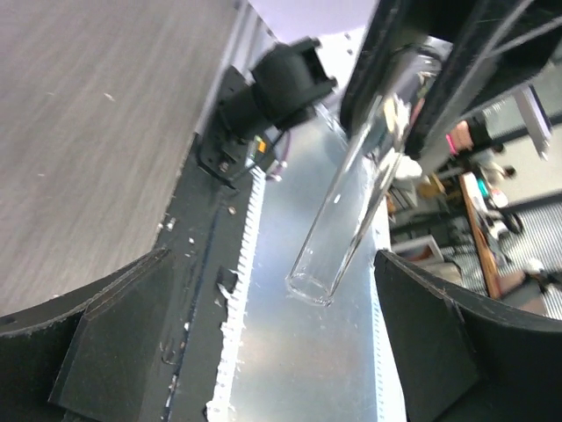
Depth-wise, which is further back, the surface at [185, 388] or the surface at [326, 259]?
The surface at [185, 388]

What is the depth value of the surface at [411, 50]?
Approximately 11.6cm

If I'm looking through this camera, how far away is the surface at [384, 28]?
Approximately 11.2cm

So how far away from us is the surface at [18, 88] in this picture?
Approximately 26.8cm

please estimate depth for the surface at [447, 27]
Approximately 15.2cm

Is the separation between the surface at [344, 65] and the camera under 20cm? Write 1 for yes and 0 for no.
0

